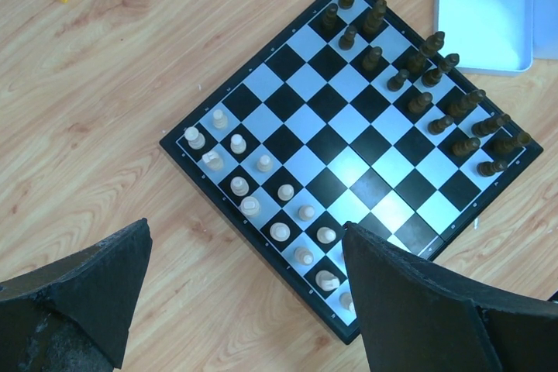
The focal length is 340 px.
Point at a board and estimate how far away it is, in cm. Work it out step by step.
Pixel: (315, 112)
Opposite edges: (255, 55), (444, 247)
Span in pixels = sqrt((444 - 255)^2 + (247 - 55)^2) = 269 px
True span: about 27.9 cm
Distance = focal length * true span / span in pixels = 340 * 27.9 / 269 = 35.3 cm
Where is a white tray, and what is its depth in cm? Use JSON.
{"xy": [486, 26], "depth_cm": 37.0}
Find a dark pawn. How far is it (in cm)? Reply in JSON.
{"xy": [488, 168], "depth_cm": 32.8}
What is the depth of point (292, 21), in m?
0.38
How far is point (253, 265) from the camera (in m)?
0.35
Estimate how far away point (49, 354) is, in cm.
7.3
